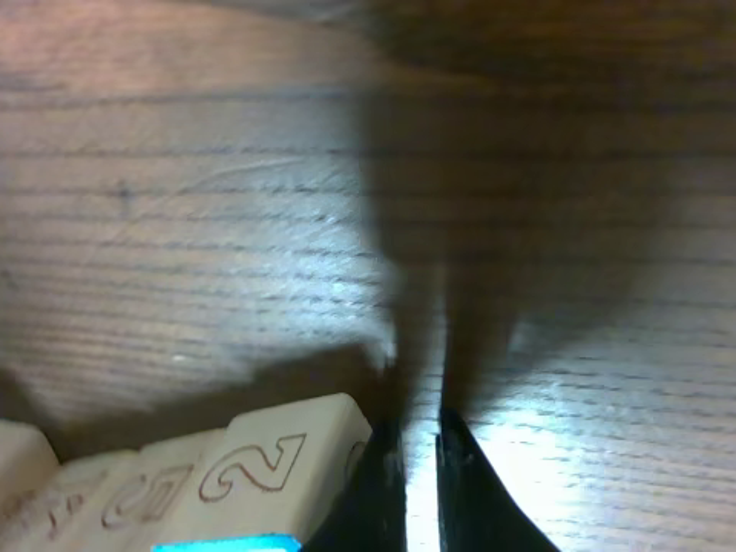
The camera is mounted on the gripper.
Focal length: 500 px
Depth of the point at column 212, row 129 from the viewer?
A: 0.08 m
B: 0.04 m
A

Camera distance of the point at column 97, row 40?
A: 0.18 m
B: 0.08 m
C: 0.12 m
D: 0.28 m
B

Estimate how far from the lens the point at column 632, row 233 is.
A: 0.13 m
B: 0.07 m
B

